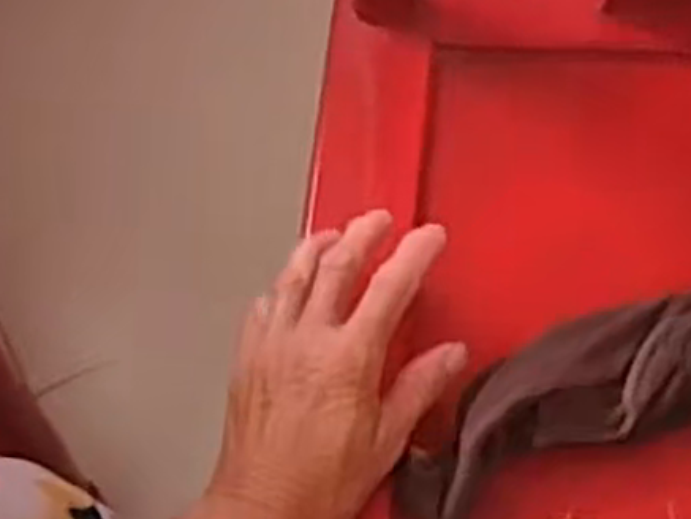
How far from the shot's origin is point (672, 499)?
0.534 metres

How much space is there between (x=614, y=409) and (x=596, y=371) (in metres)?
0.020

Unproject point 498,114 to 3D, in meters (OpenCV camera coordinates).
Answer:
(0.085, -0.080, 0.660)

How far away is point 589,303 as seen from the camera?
587 millimetres

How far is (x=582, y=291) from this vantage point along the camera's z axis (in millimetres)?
591

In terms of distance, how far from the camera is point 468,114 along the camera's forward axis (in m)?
0.657

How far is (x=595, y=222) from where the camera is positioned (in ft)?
2.039

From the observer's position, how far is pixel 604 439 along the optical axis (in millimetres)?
532

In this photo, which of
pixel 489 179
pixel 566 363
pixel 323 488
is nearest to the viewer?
pixel 323 488

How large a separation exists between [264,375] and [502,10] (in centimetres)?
29.2

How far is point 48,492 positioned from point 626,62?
0.396 meters

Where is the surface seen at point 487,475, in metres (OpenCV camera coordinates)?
(0.063, 0.096, 0.526)

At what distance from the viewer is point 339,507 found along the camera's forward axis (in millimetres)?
494

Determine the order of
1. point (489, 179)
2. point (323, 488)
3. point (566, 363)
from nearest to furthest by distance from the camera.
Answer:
point (323, 488) → point (566, 363) → point (489, 179)

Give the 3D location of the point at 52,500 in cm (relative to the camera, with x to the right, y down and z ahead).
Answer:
(-13.1, 10.8, 52.8)

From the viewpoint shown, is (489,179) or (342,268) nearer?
(342,268)

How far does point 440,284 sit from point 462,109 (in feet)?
0.397

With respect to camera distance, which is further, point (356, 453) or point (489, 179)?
point (489, 179)

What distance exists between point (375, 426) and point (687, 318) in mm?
157

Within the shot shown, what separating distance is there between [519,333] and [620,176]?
0.123 meters

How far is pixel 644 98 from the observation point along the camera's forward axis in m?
0.669

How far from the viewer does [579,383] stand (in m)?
0.531
